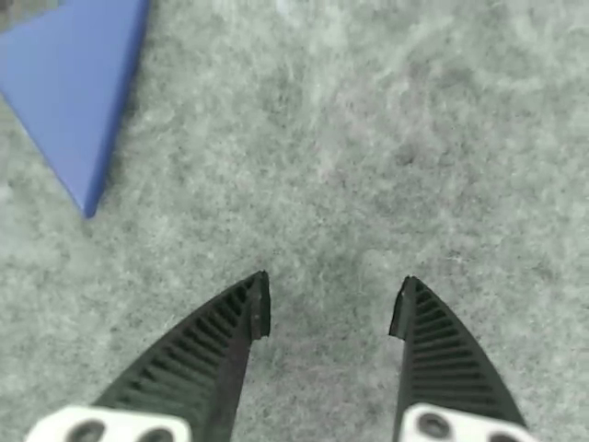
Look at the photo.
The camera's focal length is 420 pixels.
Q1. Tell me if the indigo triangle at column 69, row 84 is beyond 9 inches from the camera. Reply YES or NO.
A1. NO

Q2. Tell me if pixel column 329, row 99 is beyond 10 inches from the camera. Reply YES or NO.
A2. NO

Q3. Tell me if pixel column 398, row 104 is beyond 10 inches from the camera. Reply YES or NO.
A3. NO

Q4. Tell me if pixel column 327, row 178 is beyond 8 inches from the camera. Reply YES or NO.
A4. NO

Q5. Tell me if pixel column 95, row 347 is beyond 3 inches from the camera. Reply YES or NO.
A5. YES

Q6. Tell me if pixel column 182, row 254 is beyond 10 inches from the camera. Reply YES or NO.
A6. NO

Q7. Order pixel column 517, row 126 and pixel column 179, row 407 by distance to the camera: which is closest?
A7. pixel column 179, row 407

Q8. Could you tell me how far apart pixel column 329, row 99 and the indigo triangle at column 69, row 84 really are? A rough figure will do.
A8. 3 inches

